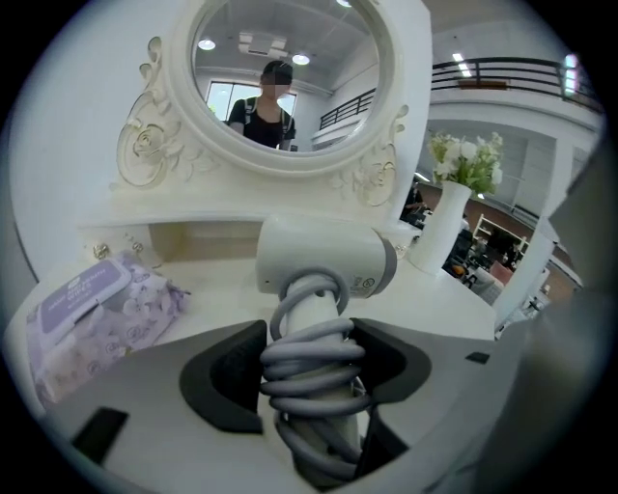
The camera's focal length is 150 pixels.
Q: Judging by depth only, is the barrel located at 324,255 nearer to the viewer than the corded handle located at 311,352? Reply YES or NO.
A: NO.
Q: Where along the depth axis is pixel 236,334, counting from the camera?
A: Roughly 0.063 metres.
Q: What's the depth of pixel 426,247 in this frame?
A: Roughly 0.308 metres.
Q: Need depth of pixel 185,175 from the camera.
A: Roughly 0.196 metres.
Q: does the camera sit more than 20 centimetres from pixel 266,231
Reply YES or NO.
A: NO.
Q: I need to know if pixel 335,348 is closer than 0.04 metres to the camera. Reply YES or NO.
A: NO.
